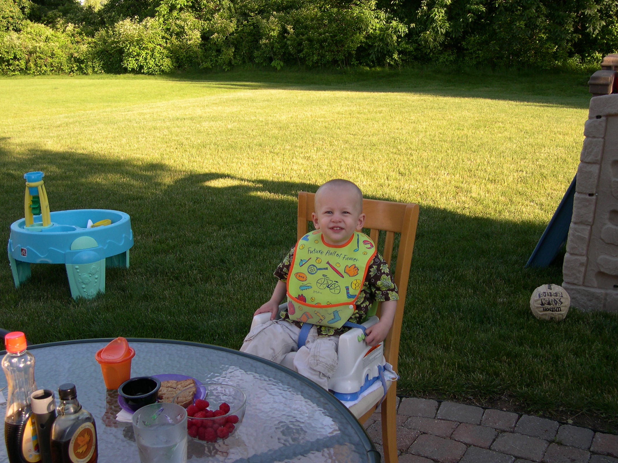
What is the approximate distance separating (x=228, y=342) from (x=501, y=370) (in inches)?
62.2

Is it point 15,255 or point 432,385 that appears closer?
point 432,385

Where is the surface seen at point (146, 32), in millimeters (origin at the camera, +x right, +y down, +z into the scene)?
(-8439, -10327, 28440)

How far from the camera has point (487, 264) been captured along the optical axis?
4.51 m

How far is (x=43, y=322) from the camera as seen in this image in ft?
11.8

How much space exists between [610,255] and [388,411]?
90.0 inches

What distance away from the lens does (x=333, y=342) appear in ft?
6.73

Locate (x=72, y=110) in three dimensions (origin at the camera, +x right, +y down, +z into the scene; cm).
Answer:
(-685, -351, 1590)

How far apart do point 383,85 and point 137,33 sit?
1437 cm

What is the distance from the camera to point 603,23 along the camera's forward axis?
2105 cm

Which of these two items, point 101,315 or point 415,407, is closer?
point 415,407

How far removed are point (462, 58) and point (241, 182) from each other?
19872 millimetres

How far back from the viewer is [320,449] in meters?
1.37

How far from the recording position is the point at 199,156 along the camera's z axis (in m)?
9.00

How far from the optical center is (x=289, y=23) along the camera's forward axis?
26.1 m

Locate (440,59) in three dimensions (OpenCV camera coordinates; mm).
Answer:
(5786, -7560, 24161)

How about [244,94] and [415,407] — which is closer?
[415,407]

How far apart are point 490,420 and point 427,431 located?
1.08ft

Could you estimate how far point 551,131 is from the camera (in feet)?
34.6

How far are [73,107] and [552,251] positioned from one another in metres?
15.9

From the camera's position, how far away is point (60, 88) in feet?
71.9

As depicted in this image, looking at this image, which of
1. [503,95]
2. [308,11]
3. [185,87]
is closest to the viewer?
[503,95]

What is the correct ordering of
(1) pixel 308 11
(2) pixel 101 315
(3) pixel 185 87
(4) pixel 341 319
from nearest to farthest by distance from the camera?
(4) pixel 341 319
(2) pixel 101 315
(3) pixel 185 87
(1) pixel 308 11
